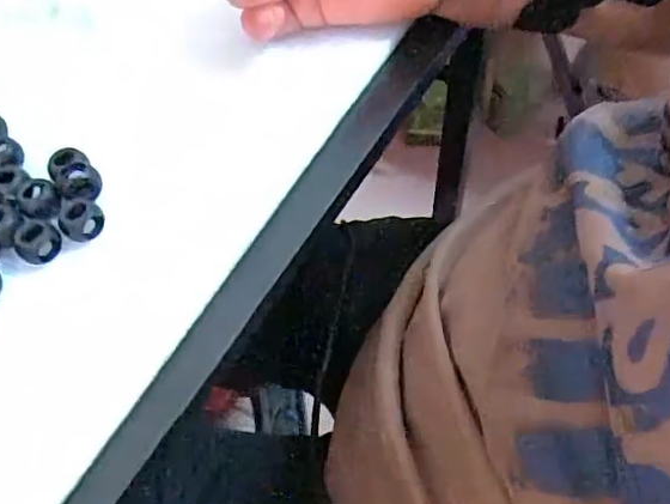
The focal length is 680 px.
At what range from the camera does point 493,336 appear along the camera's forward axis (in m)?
0.231

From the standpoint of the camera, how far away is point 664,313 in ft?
0.533

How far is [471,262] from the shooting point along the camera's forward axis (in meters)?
0.276

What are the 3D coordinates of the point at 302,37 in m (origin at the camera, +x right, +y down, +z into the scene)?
(-0.017, -0.108, 0.349)

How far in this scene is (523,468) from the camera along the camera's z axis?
20.5 cm

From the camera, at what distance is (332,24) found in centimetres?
34.6

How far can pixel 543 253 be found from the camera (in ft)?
0.783

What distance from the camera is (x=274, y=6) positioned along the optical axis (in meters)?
0.310

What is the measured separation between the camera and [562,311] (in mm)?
222

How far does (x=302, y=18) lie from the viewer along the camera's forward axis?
34.3cm
